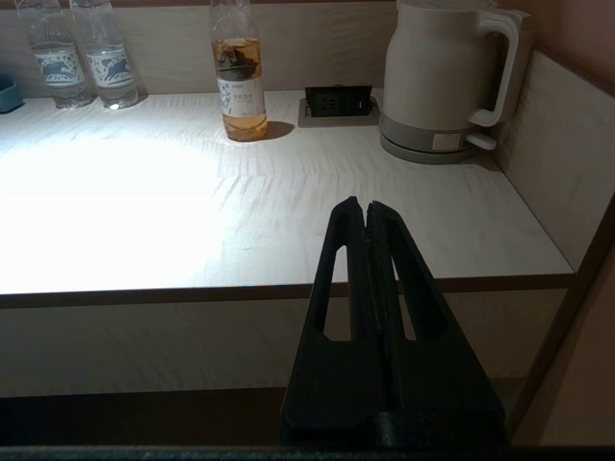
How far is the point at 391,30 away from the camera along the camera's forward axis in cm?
72.5

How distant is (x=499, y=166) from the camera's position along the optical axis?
20.81 inches

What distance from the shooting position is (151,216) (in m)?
0.485

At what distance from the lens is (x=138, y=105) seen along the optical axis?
76.7 centimetres

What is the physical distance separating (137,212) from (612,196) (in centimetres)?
48.1

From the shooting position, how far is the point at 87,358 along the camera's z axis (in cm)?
44.7

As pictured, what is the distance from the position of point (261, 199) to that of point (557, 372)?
1.340ft

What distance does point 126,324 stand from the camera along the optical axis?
41.7cm

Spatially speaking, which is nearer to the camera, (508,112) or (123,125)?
(508,112)

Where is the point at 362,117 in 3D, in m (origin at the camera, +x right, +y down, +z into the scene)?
(0.091, -0.186, 0.679)

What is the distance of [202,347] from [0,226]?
26.5 cm

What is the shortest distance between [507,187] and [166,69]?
24.64 inches

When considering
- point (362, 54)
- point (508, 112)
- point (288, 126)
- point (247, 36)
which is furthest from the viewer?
point (362, 54)

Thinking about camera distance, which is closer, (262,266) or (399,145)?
(262,266)

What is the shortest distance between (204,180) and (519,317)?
405 mm

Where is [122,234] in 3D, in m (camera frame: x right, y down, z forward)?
(-0.197, 0.004, 0.459)

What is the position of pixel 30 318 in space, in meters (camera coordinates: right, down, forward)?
(-0.262, 0.084, 0.411)

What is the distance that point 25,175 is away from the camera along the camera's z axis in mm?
574

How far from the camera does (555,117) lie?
0.400 m

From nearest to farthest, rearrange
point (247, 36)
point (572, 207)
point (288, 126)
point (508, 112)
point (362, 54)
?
point (572, 207) → point (508, 112) → point (247, 36) → point (288, 126) → point (362, 54)

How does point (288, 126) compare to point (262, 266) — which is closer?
point (262, 266)

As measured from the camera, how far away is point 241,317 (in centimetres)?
41.3

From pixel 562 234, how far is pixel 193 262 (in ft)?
1.222
